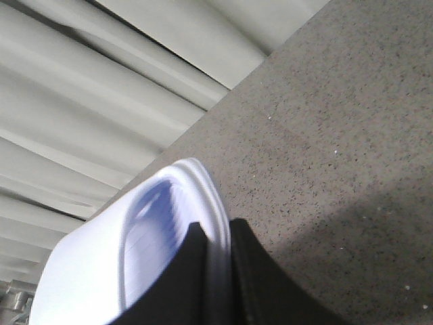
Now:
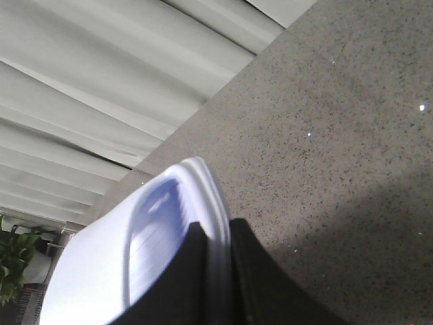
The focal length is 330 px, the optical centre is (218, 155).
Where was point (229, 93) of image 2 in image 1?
[183, 144]
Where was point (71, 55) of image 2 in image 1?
[31, 111]
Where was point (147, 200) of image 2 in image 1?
moved
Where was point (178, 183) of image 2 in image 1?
moved
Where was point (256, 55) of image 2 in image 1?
[206, 111]
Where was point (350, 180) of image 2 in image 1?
[286, 214]
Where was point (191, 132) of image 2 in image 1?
hidden
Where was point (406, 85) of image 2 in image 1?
[322, 137]
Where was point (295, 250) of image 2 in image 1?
hidden
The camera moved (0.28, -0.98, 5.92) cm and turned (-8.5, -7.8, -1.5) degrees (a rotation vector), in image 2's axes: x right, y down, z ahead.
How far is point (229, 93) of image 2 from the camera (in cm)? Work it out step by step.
Same point in image 1: (183, 144)
Lens distortion: small
With the camera's turn undone = (183, 144) rotated by (8.5, 7.8, 1.5) degrees = (229, 94)
Parallax in y = 94 − 93 = 1 px, too small to triangulate
Depth ≈ 66.2 cm
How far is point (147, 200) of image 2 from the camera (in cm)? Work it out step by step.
Same point in image 1: it moved, so can't triangulate
Depth ≈ 19.1 cm
